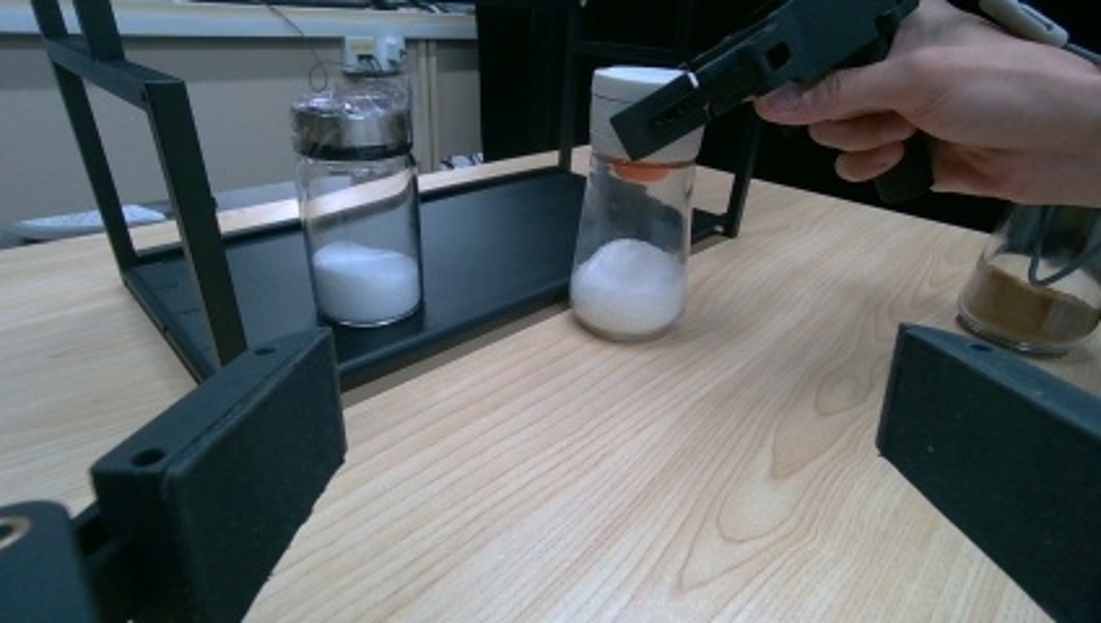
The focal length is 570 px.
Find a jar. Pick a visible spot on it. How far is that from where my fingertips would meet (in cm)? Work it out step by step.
Where the fingertips would meet: pixel (598, 350), depth ≈ 11.4 cm
Jar: pixel (349, 123), depth ≈ 29.1 cm
Forward = object depth − fingertip depth = 29.1 − 11.4 = 17.7 cm
Right of the fingertips ≈ -11.4 cm
Down from the fingertips ≈ -10.6 cm
Total distance = √(forward² + right² + down²) = √(17.7² + (-11.4)² + (-10.6)²) = 23.6 cm
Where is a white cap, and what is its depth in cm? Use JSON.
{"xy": [624, 84], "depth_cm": 29.7}
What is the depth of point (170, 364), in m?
0.32
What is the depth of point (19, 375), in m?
0.31
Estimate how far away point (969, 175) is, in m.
0.28
